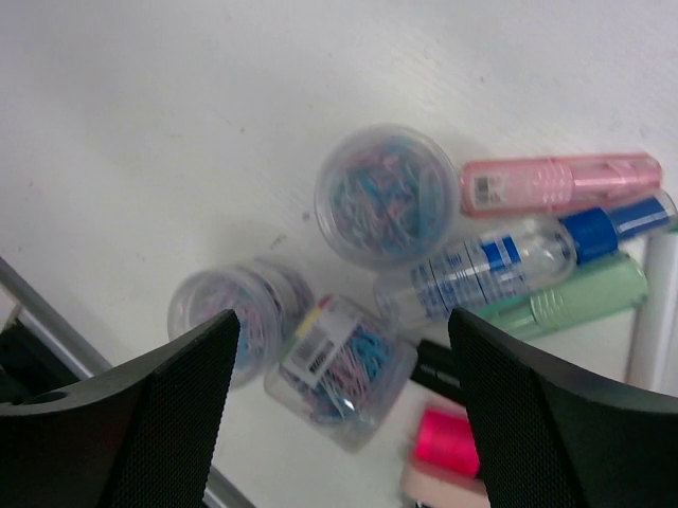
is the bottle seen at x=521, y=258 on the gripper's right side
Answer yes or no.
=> yes
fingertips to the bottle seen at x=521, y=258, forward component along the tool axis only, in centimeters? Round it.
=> Estimated 3 cm.
